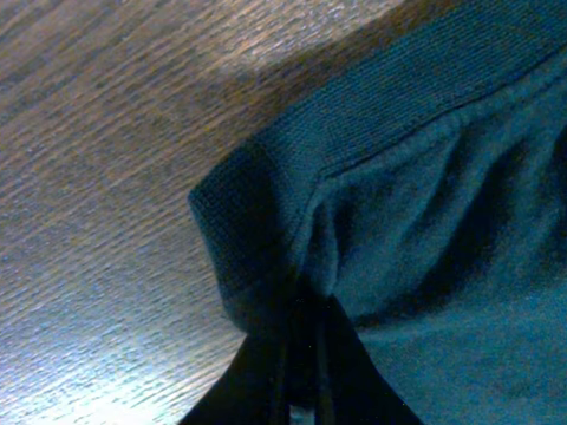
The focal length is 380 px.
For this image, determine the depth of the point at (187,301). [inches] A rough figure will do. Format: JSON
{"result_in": 4}
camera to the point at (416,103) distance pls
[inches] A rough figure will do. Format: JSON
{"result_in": 3}
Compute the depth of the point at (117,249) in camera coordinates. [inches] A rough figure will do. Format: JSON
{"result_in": 4}
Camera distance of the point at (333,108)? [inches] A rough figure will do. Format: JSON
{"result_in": 3}
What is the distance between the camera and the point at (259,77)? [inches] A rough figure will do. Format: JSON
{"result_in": 3}
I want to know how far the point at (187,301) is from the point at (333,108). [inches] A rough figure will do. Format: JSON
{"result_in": 2}
